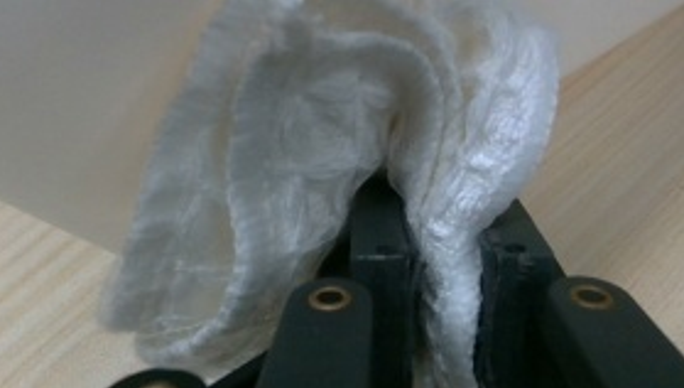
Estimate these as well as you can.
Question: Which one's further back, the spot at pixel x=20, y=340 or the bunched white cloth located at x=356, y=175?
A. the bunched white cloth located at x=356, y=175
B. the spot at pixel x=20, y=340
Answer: B

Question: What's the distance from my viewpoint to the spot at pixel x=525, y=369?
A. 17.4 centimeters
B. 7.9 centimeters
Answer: B

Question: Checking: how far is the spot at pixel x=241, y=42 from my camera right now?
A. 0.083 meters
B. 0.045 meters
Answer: A

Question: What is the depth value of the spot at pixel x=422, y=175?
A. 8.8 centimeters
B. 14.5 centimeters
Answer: A

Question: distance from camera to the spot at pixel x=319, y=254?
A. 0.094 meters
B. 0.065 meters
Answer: A

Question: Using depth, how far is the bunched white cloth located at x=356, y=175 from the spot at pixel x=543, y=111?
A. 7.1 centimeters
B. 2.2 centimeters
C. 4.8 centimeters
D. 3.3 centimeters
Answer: D

